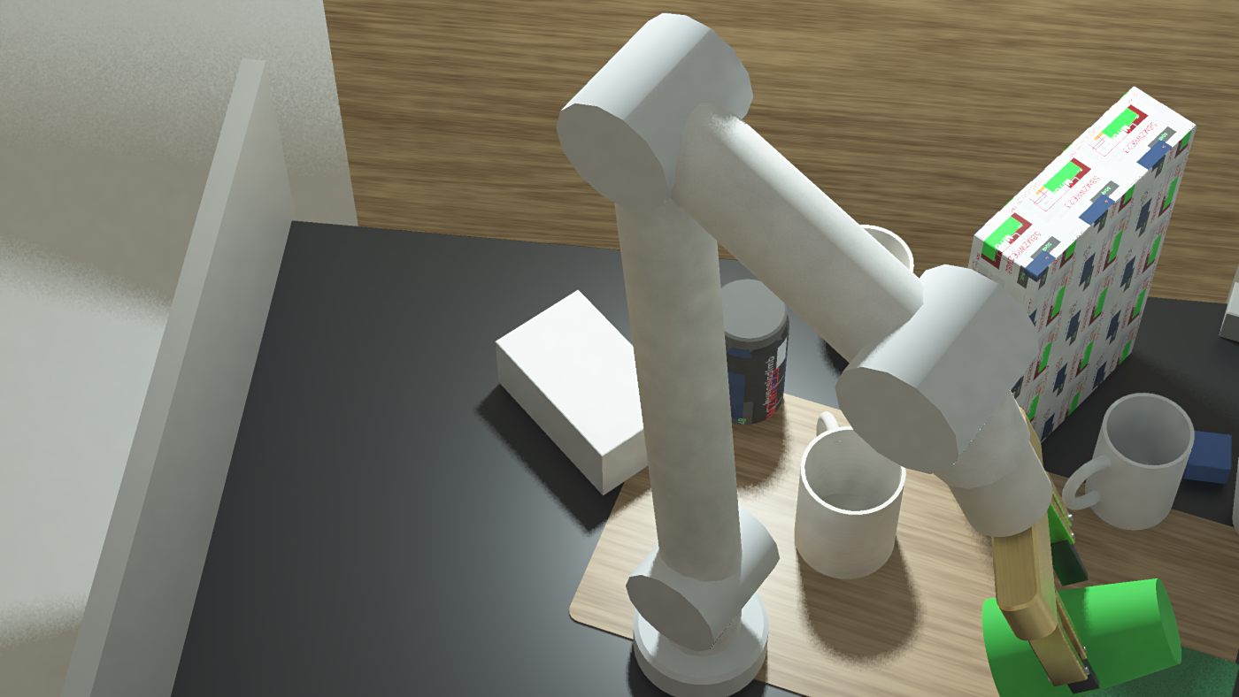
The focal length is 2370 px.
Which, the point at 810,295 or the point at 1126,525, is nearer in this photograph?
the point at 810,295

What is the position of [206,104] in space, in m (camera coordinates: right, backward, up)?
(-0.517, -2.974, 0.306)

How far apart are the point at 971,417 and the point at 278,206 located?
0.910 m

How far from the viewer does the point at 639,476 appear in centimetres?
192.7

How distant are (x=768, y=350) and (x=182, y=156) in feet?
4.145

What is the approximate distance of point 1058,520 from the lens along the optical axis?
146.0cm

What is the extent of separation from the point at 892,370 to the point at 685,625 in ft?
1.672

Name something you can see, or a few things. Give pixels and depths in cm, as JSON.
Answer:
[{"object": "box", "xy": [1087, 249], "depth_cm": 172.8}, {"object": "jar", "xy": [754, 349], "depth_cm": 187.0}]

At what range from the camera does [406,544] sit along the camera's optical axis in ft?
6.212

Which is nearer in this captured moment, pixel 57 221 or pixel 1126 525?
pixel 1126 525

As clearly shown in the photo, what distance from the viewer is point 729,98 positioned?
135.8cm

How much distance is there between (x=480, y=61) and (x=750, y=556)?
0.726m

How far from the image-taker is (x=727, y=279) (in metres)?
2.045

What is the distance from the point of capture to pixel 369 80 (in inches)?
90.92

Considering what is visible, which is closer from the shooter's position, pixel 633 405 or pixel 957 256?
pixel 633 405

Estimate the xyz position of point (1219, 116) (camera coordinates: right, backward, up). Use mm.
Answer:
(558, -2207, 216)

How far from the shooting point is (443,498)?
1918 mm

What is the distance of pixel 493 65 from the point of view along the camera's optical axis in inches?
89.34
